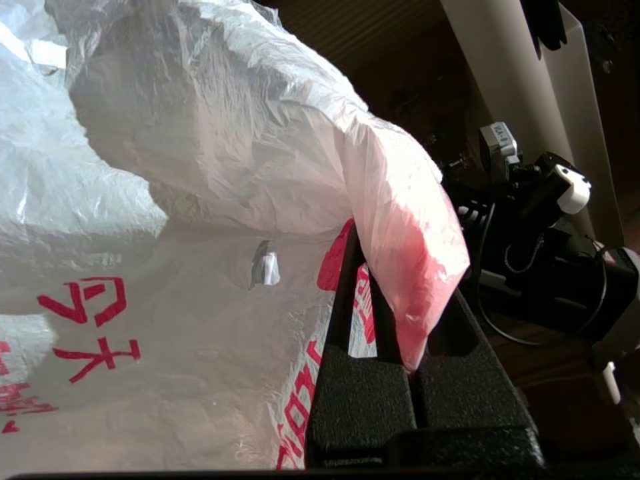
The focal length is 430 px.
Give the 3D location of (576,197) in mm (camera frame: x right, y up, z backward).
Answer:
(218, 36, -357)

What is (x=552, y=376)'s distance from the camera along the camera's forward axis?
4.539 feet

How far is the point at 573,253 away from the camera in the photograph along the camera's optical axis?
41.6 cm

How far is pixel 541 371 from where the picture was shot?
1.383 m

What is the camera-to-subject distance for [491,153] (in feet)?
1.160

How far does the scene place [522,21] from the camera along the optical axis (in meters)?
0.411

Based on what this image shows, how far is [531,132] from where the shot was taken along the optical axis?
49.6cm

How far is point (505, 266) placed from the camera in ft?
1.377

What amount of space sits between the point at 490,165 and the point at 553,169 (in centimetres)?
6.0

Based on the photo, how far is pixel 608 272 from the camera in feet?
1.429

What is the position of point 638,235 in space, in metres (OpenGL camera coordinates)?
(0.828, 0.011, -1.080)

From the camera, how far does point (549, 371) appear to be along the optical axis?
1371 millimetres

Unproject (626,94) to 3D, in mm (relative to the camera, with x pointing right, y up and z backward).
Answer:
(653, 311, -889)
